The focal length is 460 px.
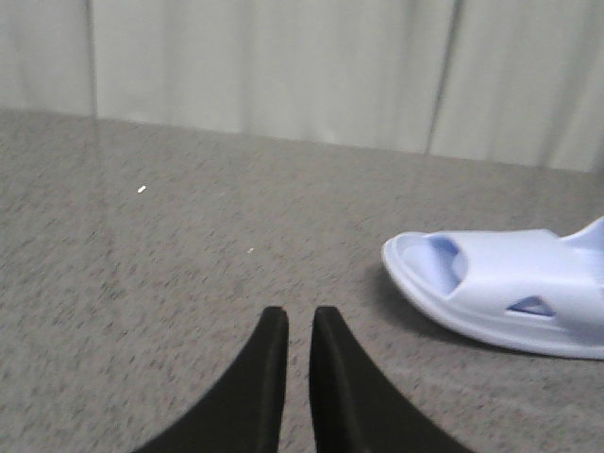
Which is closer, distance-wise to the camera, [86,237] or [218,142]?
[86,237]

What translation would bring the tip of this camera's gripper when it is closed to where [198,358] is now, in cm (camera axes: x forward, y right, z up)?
(14.3, -5.7, -5.0)

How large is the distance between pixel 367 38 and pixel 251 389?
559 mm

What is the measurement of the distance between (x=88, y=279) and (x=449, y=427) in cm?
23.3

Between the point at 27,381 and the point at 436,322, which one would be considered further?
the point at 436,322

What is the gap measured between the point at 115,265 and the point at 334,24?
39.4 cm

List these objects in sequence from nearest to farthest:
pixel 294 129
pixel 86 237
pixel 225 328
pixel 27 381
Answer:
1. pixel 27 381
2. pixel 225 328
3. pixel 86 237
4. pixel 294 129

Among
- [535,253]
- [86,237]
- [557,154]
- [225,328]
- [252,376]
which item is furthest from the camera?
[557,154]

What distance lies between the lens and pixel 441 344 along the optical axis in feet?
0.982

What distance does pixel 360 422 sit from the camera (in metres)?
0.068

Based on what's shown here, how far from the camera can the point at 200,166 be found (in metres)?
0.489

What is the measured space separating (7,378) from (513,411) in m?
0.265

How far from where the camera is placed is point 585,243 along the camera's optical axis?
361mm

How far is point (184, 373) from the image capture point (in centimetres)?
24.9

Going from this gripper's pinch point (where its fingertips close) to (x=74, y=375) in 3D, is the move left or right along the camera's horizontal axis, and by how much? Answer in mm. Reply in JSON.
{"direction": "left", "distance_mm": 115}

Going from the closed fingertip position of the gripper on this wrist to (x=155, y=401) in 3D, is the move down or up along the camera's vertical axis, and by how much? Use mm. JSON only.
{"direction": "down", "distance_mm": 62}

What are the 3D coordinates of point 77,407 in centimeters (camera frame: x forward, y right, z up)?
(22.2, -10.6, -9.4)

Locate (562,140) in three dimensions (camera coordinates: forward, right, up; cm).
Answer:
(66.9, 37.1, 9.7)

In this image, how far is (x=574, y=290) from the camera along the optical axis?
0.281 m

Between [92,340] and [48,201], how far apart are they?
0.555ft

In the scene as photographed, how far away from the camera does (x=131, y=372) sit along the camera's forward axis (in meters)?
0.245

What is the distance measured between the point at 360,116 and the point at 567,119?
0.294 m

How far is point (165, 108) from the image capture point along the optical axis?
0.578 m

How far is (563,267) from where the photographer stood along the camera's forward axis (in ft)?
0.956

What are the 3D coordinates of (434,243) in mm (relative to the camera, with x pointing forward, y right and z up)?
(346, 98, -27)

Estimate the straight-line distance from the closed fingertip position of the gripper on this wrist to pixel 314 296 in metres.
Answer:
0.209
